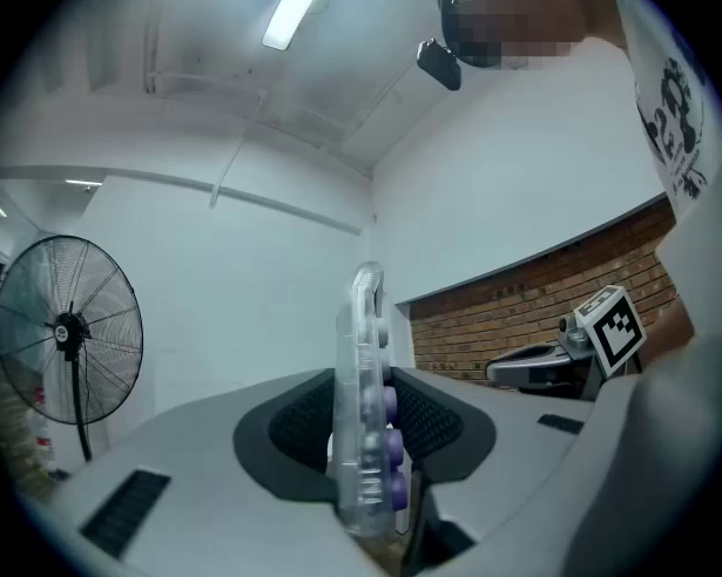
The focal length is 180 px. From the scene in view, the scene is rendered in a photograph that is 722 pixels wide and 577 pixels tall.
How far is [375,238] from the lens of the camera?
1717 mm

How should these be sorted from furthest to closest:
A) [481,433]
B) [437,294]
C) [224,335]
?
[437,294] → [224,335] → [481,433]

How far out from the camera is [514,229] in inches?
33.34

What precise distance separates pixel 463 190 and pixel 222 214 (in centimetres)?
178.5

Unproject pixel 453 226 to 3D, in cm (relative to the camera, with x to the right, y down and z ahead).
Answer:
(68.1, -45.2, 117.2)

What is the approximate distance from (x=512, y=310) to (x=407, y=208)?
3.946ft

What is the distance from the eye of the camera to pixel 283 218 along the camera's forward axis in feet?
4.277

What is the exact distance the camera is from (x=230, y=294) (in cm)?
95.9

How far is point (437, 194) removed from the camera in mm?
1305

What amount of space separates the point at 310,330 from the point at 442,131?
217.2 cm

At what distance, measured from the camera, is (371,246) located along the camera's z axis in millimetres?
1647

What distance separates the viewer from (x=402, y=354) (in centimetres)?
140.3

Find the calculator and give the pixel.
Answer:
[365,418]

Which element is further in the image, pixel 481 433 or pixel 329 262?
pixel 329 262

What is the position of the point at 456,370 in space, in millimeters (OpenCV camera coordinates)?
(687, 597, 1134)

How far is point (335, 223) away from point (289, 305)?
2.817ft

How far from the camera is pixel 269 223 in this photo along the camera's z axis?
1223mm

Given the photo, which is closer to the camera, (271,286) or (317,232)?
(271,286)
